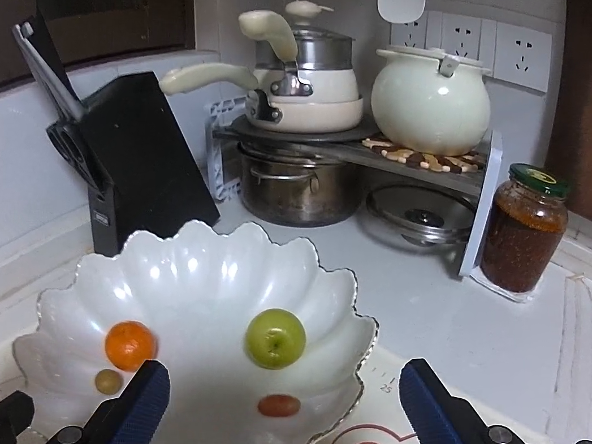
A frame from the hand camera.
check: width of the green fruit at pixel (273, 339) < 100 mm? Yes
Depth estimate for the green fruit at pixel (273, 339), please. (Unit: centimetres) 26.5 cm
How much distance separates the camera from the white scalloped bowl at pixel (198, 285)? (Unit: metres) 0.354 m
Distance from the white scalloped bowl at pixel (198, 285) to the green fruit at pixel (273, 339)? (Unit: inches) 4.9 in
